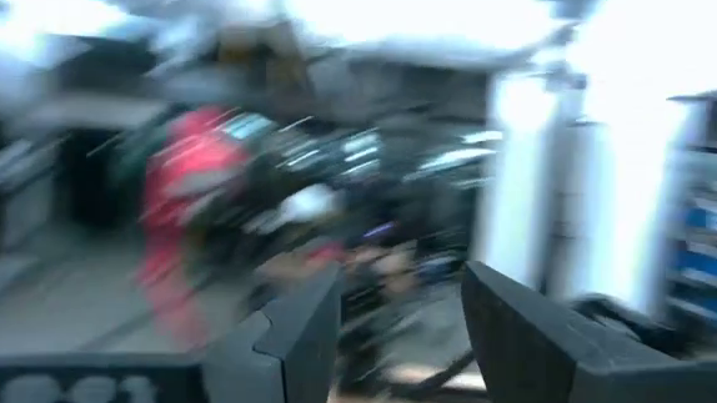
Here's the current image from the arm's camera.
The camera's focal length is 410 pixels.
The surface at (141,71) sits 3.060 m from the camera.
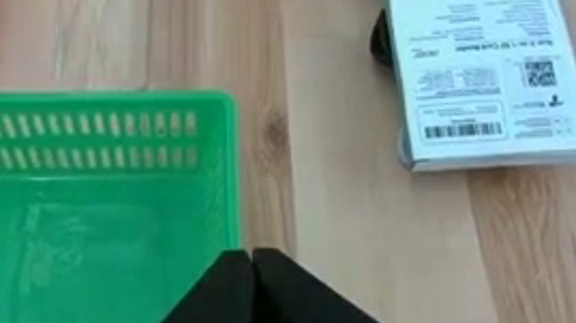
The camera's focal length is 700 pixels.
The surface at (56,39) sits 0.382 m from the camera.
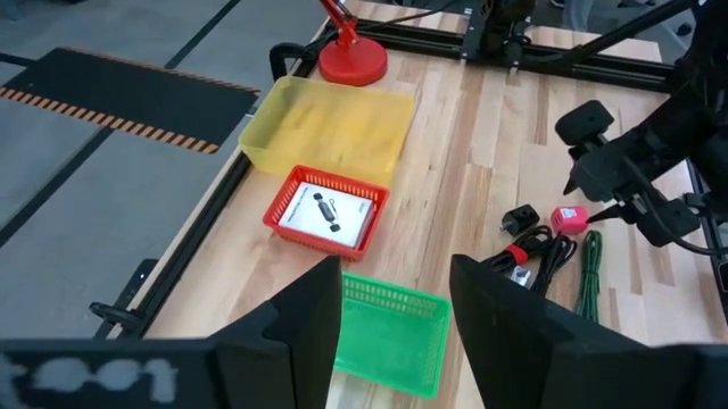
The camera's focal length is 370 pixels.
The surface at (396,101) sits 0.704 m from the camera.
